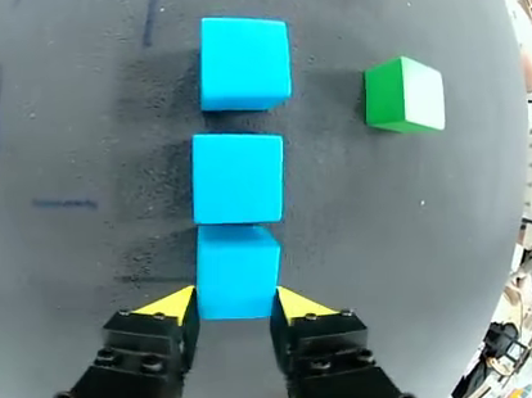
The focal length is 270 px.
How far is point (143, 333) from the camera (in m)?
0.070
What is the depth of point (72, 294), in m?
0.114
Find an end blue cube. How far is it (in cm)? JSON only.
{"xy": [235, 274], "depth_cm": 9.4}
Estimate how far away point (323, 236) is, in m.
0.129
